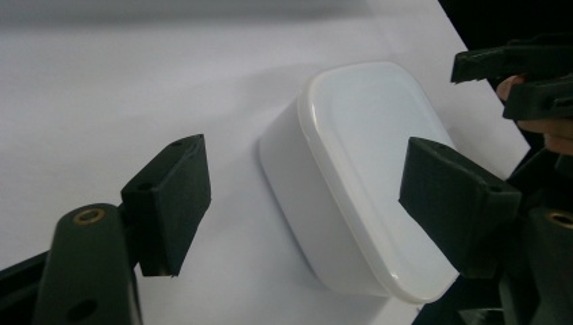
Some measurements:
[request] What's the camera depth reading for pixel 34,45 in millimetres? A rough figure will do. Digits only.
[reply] 140
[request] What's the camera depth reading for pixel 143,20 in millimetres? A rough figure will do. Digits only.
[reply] 178
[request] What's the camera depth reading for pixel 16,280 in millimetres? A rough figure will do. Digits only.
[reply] 61
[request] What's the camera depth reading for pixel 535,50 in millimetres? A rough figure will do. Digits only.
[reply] 230
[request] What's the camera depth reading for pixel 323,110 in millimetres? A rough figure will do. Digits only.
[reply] 138
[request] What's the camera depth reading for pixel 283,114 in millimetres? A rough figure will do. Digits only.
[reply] 161
